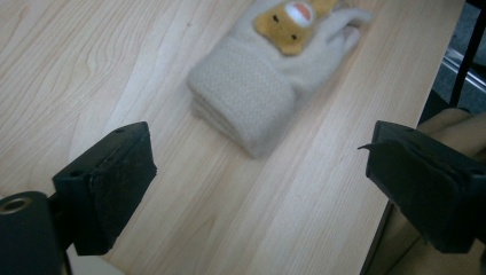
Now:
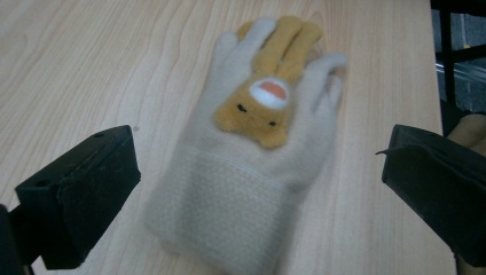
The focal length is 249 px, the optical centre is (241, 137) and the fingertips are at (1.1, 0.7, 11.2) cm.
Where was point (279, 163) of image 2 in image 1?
[290, 67]
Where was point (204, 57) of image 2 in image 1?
out of view
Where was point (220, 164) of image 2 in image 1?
[249, 54]
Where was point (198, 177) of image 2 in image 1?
[232, 58]
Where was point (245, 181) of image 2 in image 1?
[263, 70]
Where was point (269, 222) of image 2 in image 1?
[271, 103]
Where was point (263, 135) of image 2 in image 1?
[284, 45]
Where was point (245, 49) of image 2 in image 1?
out of view
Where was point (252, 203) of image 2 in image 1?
[263, 85]
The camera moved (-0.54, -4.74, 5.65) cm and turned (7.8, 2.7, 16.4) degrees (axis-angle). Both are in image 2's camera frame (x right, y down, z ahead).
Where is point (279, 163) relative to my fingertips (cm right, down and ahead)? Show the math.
Match in image 1: (290, 67)
Lens distortion: small
Without the rotation = (290, 67) rotated by (-7.8, -2.7, -16.4) degrees = (261, 94)
Parallax in y = 94 − 163 = -69 px
Pixels from centre = 94 − 137 = -43 px
Depth = (focal length × move down − pixels from centre × move ahead) / parallax = (249 × (-4.74) − (-43) × 5.65) / (-69) = (-1180.26 − (-242.95)) / (-69) = -937.31 / (-69) = 13.6 cm
Right of the camera = (x − centre x) × depth / focal length = (279 − 241) × 13.6 / 249 = 2.1 cm
Down from the camera = (y − centre y) × depth / focal length = (163 − 137) × 13.6 / 249 = 1.4 cm
From the fingertips = (right, down, depth) − fingertips = (2.1, 1.4, 13.6) − (1.1, 0.7, 11.2) = (1.0, 0.7, 2.4) cm
Between the fingers? no
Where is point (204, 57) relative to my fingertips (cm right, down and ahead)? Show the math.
Match in image 1: out of view, so can't triangulate
Depth ≈ 21.1 cm
Right of the camera = (x − centre x) × depth / focal length = (204 − 241) × 21.1 / 249 = -3.1 cm
Down from the camera = (y − centre y) × depth / focal length = (57 − 137) × 21.1 / 249 = -6.8 cm
From the fingertips = (right, down, depth) − fingertips = (-3.1, -6.8, 21.1) − (1.1, 0.7, 11.2) = (-4.2, -7.5, 9.9) cm
Between the fingers? no
